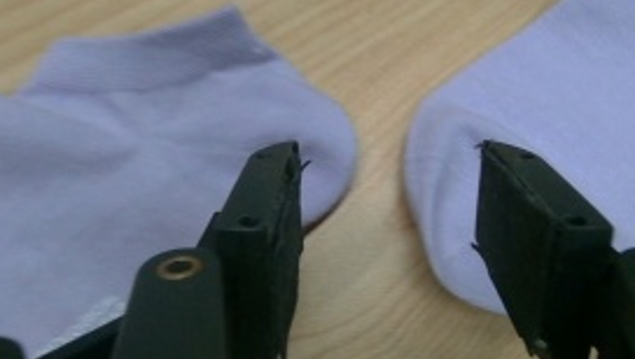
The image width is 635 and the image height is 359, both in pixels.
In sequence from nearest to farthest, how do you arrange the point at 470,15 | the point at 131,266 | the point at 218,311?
the point at 218,311
the point at 131,266
the point at 470,15

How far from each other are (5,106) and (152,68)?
0.039 meters

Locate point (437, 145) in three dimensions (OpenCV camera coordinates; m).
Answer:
(0.035, -0.010, 0.145)

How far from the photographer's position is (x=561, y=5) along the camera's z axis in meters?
0.171

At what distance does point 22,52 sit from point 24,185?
50 mm

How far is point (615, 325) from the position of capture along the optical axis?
66 mm

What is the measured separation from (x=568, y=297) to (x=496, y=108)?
95 mm

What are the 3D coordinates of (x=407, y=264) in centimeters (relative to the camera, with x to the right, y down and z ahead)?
(2.4, 2.3, 13.7)

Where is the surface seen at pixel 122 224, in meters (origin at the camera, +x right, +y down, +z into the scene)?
(-0.050, 0.012, 0.133)

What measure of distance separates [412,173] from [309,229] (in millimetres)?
33

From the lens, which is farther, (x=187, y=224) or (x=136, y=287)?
(x=187, y=224)

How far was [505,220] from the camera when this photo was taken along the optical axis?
0.087m

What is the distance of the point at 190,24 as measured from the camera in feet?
0.471

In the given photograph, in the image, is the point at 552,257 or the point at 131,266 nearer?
the point at 552,257

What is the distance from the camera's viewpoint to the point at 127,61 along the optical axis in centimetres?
14.5

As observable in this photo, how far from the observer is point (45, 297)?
127 mm

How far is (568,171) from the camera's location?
149 millimetres

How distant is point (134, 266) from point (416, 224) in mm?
75

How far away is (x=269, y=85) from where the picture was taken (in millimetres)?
152

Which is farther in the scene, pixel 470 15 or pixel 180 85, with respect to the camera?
pixel 470 15

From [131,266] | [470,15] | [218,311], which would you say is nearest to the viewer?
[218,311]

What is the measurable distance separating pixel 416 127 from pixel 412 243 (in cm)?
3.6

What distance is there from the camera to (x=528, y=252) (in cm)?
7.8
